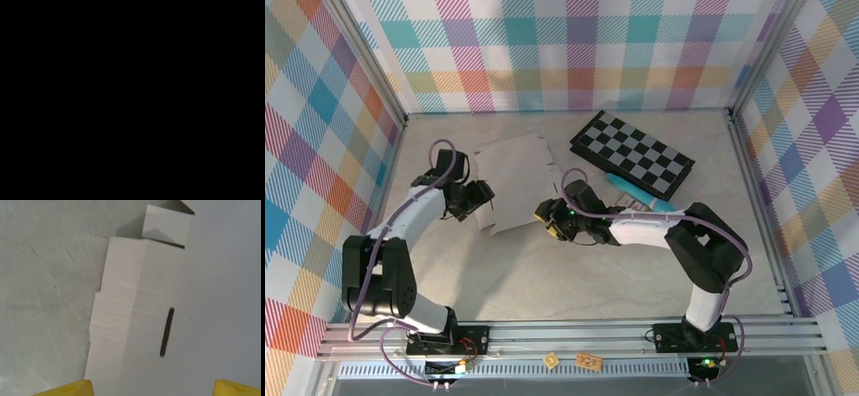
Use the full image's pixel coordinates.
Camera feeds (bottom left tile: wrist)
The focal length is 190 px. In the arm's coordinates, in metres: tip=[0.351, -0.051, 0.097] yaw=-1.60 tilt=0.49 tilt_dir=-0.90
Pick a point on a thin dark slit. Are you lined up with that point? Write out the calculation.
Thin dark slit: pixel (166, 332)
Where the gripper would land: (118, 346)
Gap right in the picture ~ 0.046 m
Gap up in the picture ~ 0.009 m
Picture right, in the arm's axes = (cos(yaw), sin(yaw)) = (cos(-1.60), sin(-1.60)) = (-0.029, -1.000)
Picture up, in the arm's axes = (-sin(yaw), cos(yaw)) = (1.000, -0.029)
Move = gap right * picture right + gap up * picture up = 0.046 * (-0.029, -1.000) + 0.009 * (1.000, -0.029) = (0.008, -0.046) m
New position = tip + move = (0.351, -0.051) + (0.008, -0.046) = (0.359, -0.097) m
Length of the move = sqrt(0.008**2 + (-0.046)**2) = 0.047 m
Lined up (within 0.02 m)? 0.047 >= 0.02, so no
